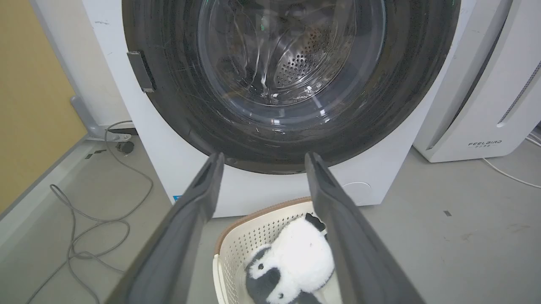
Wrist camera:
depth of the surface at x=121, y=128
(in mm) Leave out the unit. 997
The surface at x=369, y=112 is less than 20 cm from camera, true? No
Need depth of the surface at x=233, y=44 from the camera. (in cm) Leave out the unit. 36.5
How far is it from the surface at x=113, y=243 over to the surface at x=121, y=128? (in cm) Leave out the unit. 61.1
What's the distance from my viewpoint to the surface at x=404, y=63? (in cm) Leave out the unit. 33.3
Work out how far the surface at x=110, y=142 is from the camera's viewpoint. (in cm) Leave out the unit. 99.7
